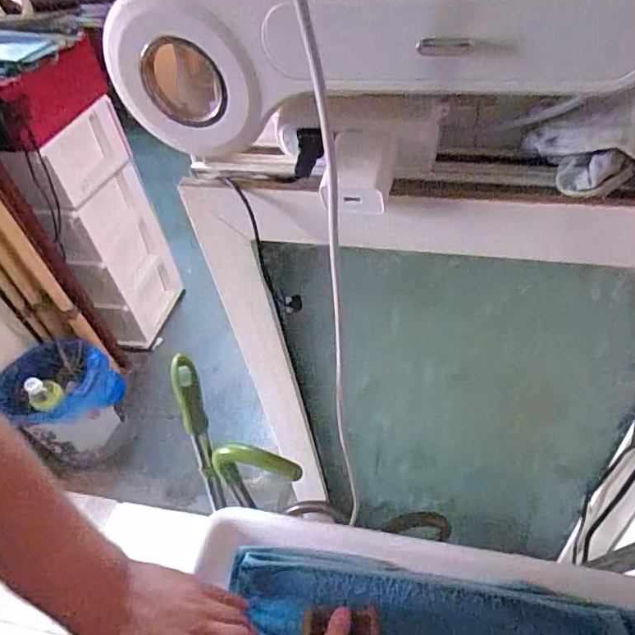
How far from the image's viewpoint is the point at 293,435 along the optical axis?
743 mm

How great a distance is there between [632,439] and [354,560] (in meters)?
0.329

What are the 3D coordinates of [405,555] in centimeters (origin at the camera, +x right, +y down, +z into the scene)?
(7.9, 21.2, 46.1)

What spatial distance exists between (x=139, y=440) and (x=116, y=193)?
676 mm

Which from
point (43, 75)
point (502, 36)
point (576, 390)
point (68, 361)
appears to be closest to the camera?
point (502, 36)

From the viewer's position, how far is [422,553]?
0.458m

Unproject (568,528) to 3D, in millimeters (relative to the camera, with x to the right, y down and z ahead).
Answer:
(353, 298, 712)

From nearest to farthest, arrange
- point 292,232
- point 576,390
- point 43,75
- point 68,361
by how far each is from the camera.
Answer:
point 292,232
point 576,390
point 43,75
point 68,361

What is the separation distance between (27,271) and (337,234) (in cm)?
107.2

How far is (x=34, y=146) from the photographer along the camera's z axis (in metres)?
1.200

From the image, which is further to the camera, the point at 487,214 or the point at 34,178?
the point at 34,178

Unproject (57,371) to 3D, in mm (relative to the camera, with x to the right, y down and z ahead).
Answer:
(-656, 138, 1398)

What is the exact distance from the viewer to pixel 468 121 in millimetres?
404

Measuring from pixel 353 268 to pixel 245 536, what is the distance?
0.880 ft

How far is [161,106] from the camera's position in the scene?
0.370 m

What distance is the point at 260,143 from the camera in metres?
0.477

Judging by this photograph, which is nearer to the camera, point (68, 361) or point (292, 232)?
point (292, 232)

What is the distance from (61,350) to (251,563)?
1.084 metres

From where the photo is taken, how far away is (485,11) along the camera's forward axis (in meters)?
0.274

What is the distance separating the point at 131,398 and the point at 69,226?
45.8cm

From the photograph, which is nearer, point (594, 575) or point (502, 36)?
point (502, 36)

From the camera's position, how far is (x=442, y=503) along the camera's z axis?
765mm

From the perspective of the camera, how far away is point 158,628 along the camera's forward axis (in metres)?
0.386
